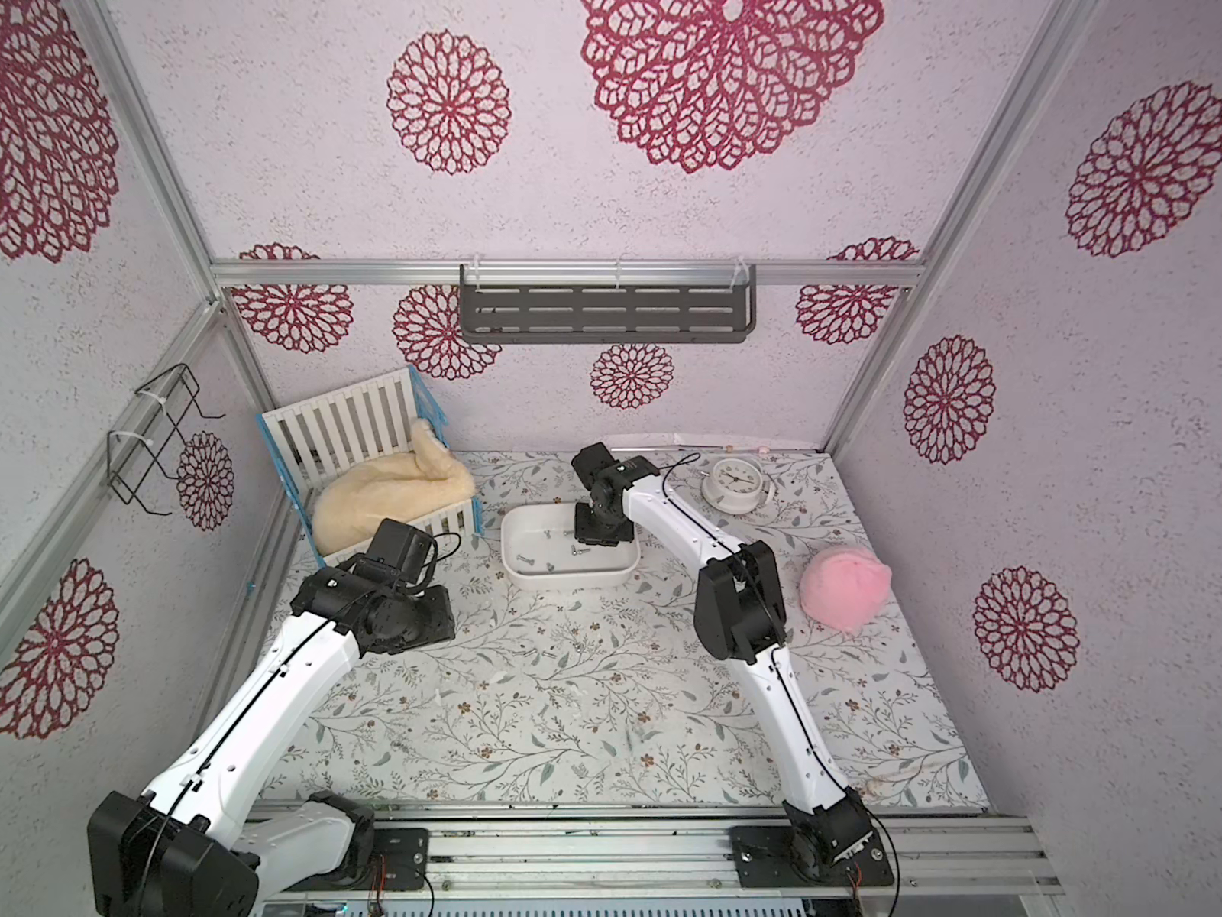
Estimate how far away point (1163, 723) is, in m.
0.619
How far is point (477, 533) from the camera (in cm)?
109.5
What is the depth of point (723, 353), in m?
1.119
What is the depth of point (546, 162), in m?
0.843
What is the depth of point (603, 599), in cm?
101.3
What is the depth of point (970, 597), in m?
0.885
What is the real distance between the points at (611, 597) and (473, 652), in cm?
26.0
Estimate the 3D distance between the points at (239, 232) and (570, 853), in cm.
105.5
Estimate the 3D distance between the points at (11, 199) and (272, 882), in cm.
74.8
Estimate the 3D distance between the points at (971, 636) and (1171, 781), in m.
0.290
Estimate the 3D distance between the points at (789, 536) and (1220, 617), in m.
0.572
